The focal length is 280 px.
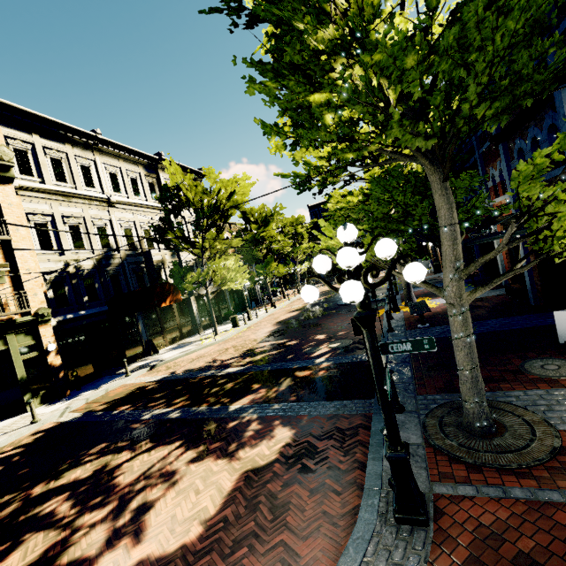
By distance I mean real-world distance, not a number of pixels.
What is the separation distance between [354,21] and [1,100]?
17867 mm

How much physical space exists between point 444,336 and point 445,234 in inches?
236

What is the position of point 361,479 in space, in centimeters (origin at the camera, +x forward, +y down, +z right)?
(443, 308, 123)

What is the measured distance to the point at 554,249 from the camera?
3756 mm

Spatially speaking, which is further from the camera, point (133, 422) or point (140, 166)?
point (140, 166)

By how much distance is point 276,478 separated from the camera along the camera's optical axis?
192 inches

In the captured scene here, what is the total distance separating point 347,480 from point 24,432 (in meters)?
11.6

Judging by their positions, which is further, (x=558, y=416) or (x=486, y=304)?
(x=486, y=304)

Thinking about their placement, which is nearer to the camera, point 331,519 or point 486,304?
point 331,519

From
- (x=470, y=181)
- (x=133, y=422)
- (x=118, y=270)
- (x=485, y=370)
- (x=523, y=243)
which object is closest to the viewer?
(x=470, y=181)

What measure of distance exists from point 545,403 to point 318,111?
638cm

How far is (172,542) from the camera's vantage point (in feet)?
13.5

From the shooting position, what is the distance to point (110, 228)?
17.9 meters

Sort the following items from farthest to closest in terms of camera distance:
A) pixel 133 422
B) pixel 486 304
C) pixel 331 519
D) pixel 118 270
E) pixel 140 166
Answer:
1. pixel 140 166
2. pixel 118 270
3. pixel 486 304
4. pixel 133 422
5. pixel 331 519

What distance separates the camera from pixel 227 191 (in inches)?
704

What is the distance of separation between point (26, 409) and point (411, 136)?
1646cm

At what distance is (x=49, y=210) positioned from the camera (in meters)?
14.6

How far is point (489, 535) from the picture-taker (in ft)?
10.3

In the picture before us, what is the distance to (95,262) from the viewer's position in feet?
53.6

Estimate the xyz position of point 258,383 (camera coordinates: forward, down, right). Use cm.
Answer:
(945, 335, -81)

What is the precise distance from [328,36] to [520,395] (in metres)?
6.65

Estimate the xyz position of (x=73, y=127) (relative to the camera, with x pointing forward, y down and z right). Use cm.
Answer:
(1612, -884, -1192)

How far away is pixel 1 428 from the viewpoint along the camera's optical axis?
10.8m
